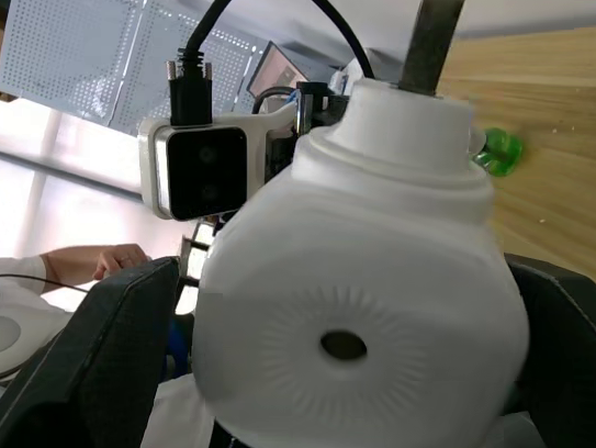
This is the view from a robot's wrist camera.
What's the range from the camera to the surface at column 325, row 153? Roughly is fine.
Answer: 7 cm
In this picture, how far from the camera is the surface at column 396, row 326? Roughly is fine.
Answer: 8 cm
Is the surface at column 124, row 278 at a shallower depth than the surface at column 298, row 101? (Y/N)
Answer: Y
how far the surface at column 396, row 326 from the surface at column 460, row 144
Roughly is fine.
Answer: 3 cm
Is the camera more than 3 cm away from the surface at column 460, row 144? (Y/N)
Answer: Y
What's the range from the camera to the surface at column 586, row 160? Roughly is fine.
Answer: 36 cm
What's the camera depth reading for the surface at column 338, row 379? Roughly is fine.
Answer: 8 cm
